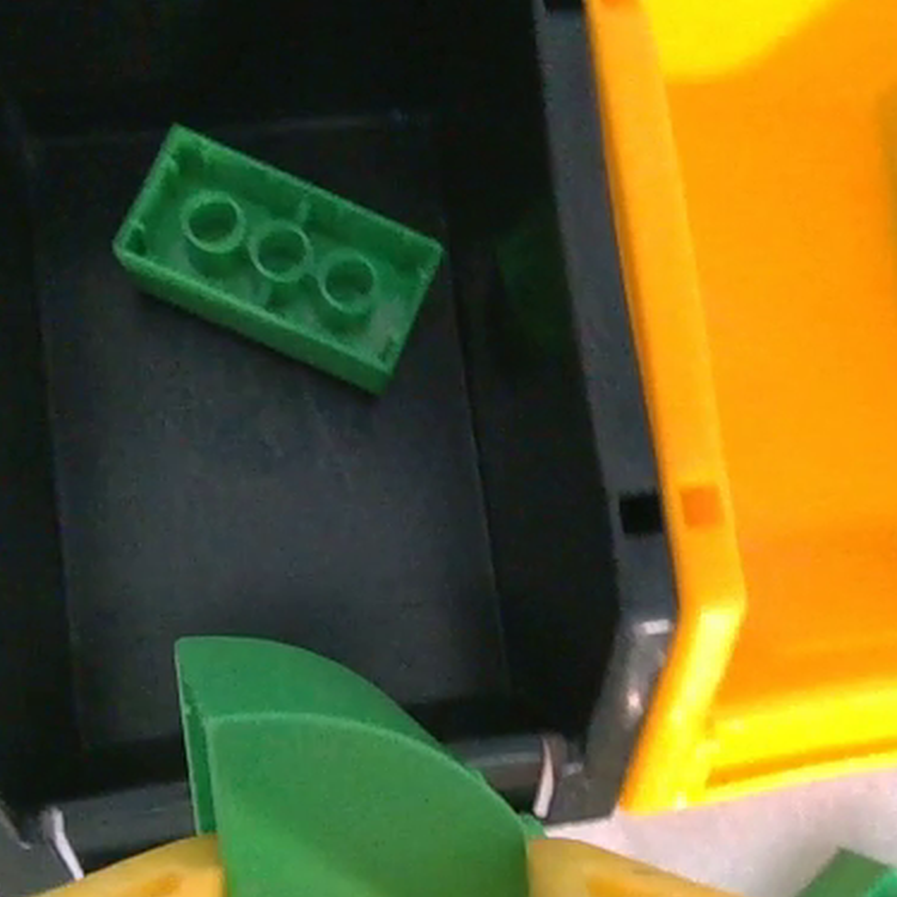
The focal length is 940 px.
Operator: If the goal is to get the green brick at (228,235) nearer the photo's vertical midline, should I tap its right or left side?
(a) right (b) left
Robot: b
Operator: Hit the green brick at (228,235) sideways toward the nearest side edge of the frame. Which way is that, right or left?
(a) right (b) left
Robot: b
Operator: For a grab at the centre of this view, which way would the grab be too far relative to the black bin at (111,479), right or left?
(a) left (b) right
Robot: b
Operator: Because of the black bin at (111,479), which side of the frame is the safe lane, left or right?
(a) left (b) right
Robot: b
